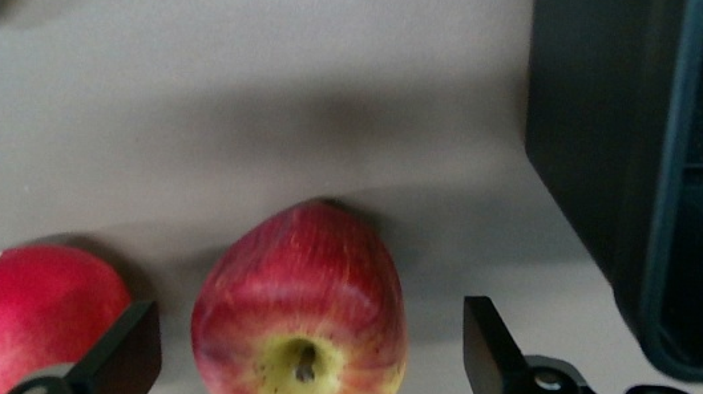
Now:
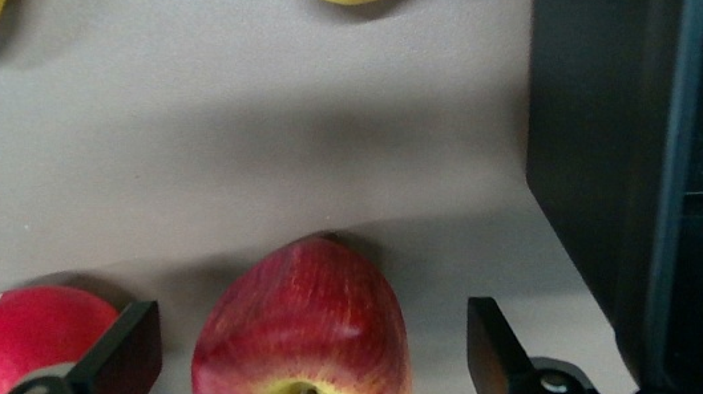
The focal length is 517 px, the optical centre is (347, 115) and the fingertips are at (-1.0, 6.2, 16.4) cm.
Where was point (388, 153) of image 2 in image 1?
[388, 121]
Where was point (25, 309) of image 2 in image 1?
[27, 268]
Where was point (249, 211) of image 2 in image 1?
[248, 176]
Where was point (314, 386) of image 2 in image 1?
[312, 342]
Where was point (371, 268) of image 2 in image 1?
[369, 232]
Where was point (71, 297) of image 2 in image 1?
[72, 258]
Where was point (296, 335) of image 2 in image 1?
[295, 291]
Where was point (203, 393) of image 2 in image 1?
[203, 347]
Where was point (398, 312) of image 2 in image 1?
[395, 276]
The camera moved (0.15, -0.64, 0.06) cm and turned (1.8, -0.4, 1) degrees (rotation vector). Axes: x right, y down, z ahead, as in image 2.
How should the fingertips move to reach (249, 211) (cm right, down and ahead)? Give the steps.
Same point in image 1: (248, 176)
Lens distortion: small
Without the rotation = (248, 176) rotated by (-1.8, 0.4, -1) degrees = (253, 194)
Disparity in y = 194 - 211 = -17 px
Pixels from centre = 194 - 115 = 79 px
Depth = (focal length × move down - pixels from centre × move ahead) / disparity = (517 × (-0.64) - 79 × 0.06) / (-17) = (-330.88 - 4.74) / (-17) = -335.62 / (-17) = 19.7 cm
Right of the camera = (x - centre x) × depth / focal length = (249 - 347) × 19.7 / 517 = -3.7 cm
Down from the camera = (y - centre y) × depth / focal length = (211 - 115) × 19.7 / 517 = 3.7 cm
From the fingertips = (right, down, depth) - fingertips = (-3.7, 3.7, 19.7) - (-1.0, 6.2, 16.4) = (-2.7, -2.5, 3.3) cm
Would the fingertips close on that exact spot? no
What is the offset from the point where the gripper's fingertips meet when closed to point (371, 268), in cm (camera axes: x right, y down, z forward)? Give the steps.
Same point in image 1: (369, 232)
Lens distortion: small
Without the rotation = (369, 232) rotated by (-1.8, 0.4, -1) degrees = (375, 249)
Disparity in y = 249 - 268 = -19 px
Pixels from centre = 249 - 115 = 134 px
Depth = (focal length × move down - pixels from centre × move ahead) / disparity = (517 × (-0.64) - 134 × 0.06) / (-19) = (-330.88 - 8.04) / (-19) = -338.92 / (-19) = 17.8 cm
Right of the camera = (x - centre x) × depth / focal length = (371 - 347) × 17.8 / 517 = 0.8 cm
Down from the camera = (y - centre y) × depth / focal length = (268 - 115) × 17.8 / 517 = 5.3 cm
From the fingertips = (right, down, depth) - fingertips = (0.8, 5.3, 17.8) - (-1.0, 6.2, 16.4) = (1.8, -0.9, 1.4) cm
Would the fingertips close on that exact spot? maybe
